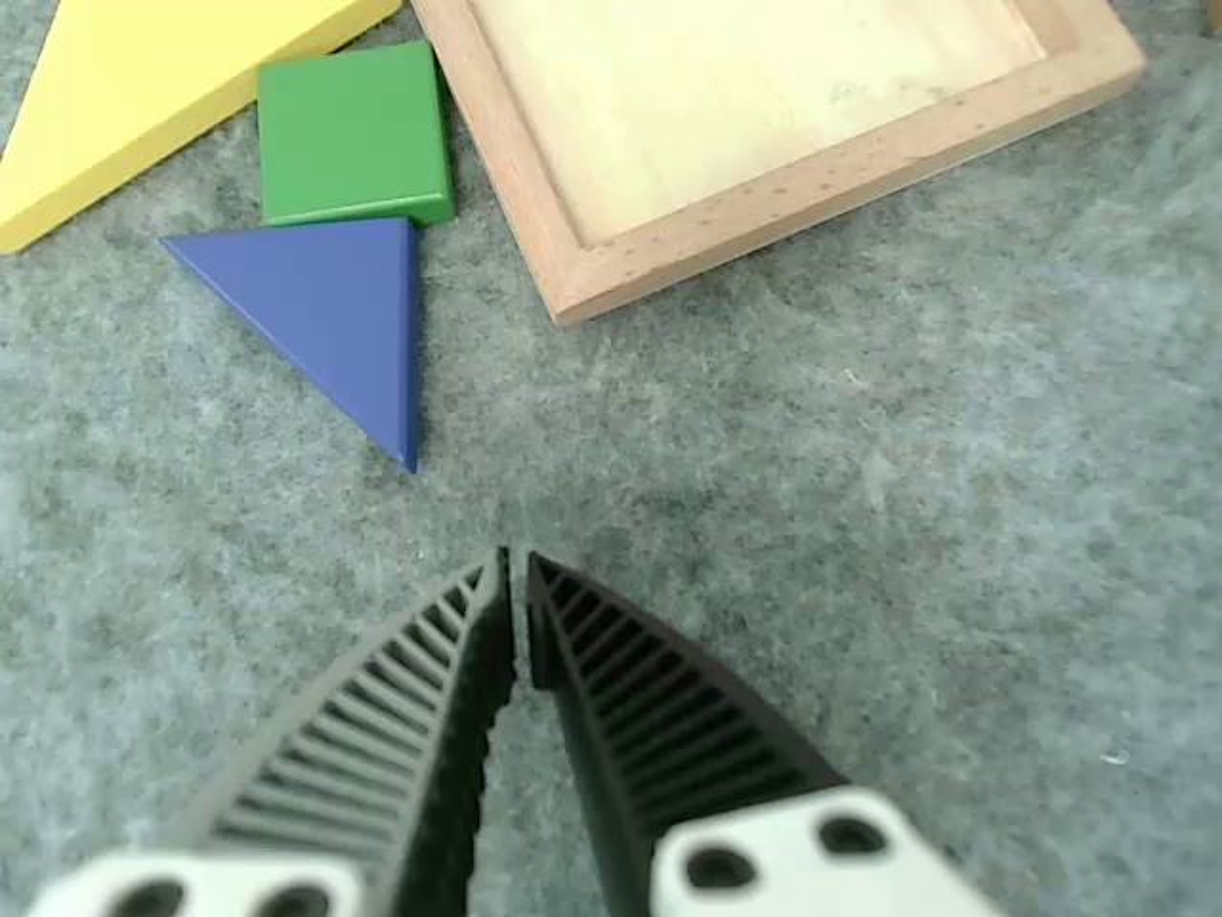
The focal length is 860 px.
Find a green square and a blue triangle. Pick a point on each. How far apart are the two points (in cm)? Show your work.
Green square: pixel (350, 123), depth ≈ 15.5 cm
Blue triangle: pixel (329, 291), depth ≈ 14.7 cm
Difference across the image ≈ 3.1 cm
Depth difference = 15.5 - 14.7 = 0.8 cm
Distance = √(difference across the image² + depth difference²) = √(3.1² + 0.8²) = 3.2 cm
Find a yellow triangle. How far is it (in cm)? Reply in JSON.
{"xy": [134, 75], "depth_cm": 16.0}
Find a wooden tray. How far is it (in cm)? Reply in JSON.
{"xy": [659, 138], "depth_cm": 15.8}
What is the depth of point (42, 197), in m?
0.16
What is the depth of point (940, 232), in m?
0.15
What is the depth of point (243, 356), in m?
0.15
